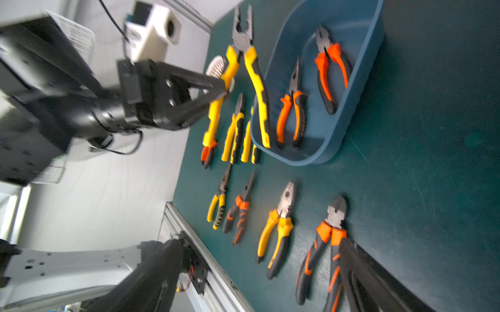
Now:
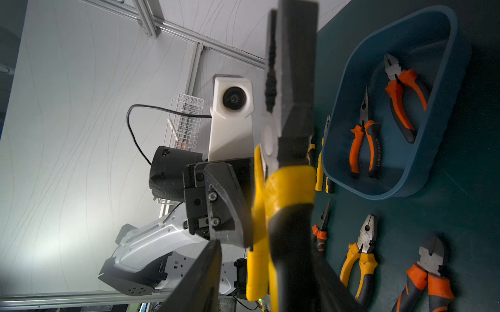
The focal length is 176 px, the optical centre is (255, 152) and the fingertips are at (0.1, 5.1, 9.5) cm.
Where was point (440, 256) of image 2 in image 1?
[343, 212]
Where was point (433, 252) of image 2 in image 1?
[338, 209]
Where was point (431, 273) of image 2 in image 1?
[334, 227]
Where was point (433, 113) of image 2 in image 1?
[353, 87]
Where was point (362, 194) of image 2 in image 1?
[286, 160]
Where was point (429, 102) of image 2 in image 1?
[350, 77]
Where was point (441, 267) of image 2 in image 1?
[342, 222]
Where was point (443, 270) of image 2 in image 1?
[343, 223]
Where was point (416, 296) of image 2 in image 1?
[322, 248]
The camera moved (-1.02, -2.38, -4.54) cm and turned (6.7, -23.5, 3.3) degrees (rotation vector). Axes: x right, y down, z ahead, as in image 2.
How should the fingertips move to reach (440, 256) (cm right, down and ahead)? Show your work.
Match in image 1: (343, 212)
Lens distortion: small
Corrected for the turn = (343, 212) rotated by (-6.7, 23.5, -3.3) degrees = (483, 257)
Shift in x = 483 - 440 = 43 px
Pixels from centre = 483 - 255 = 228 px
Depth = (focal length · move right - pixels from centre · move ahead) / shift = (176 · (-1.02) - 228 · (-4.54)) / 43 = (-179.52 - (-1035.12)) / 43 = 855.6 / 43 = 19.9 cm
Right of the camera ≈ 21.0 cm
Down from the camera ≈ 11.1 cm
Offset = (right, down, depth) - fingertips = (21.0, 11.1, 19.9) - (0.1, 5.1, 9.5) = (20.9, 6.0, 10.4) cm
Between the fingers? no
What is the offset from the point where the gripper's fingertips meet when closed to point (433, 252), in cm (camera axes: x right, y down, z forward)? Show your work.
Match in image 1: (338, 209)
Lens distortion: small
Corrected for the turn = (338, 209) rotated by (-6.7, 23.5, -3.3) degrees = (472, 251)
Shift in x = 472 - 433 = 39 px
Pixels from centre = 472 - 255 = 217 px
Depth = (focal length · move right - pixels from centre · move ahead) / shift = (176 · (-1.02) - 217 · (-4.54)) / 39 = (-179.52 - (-985.18)) / 39 = 805.66 / 39 = 20.7 cm
Right of the camera ≈ 21.1 cm
Down from the camera ≈ 11.2 cm
Offset = (right, down, depth) - fingertips = (21.1, 11.2, 20.7) - (0.1, 5.1, 9.5) = (21.0, 6.1, 11.2) cm
Between the fingers? no
